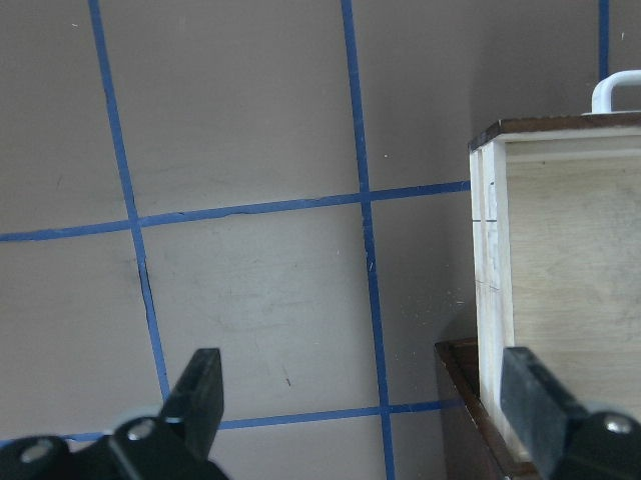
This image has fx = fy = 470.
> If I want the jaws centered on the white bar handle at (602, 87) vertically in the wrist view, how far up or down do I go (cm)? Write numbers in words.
eleven centimetres up
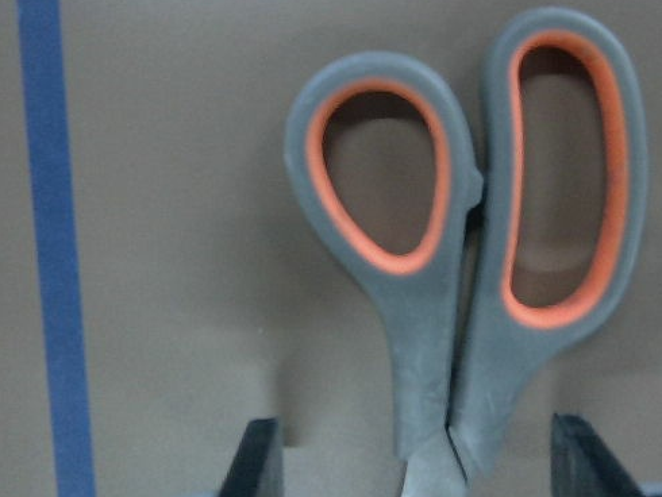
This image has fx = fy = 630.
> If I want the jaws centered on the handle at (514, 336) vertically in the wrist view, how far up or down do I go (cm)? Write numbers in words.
three centimetres up
